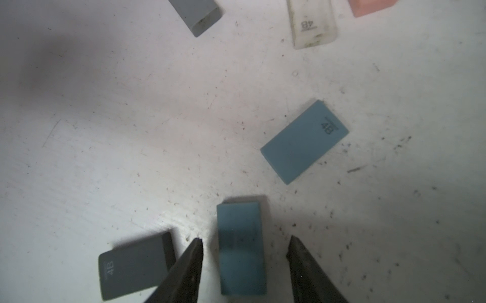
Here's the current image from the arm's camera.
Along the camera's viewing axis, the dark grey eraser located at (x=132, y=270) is 100 mm out.
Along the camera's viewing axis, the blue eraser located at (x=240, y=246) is 94 mm out.
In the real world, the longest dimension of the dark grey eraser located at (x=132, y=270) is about 46 mm.
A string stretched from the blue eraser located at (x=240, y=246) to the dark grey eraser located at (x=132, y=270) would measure 67 mm.
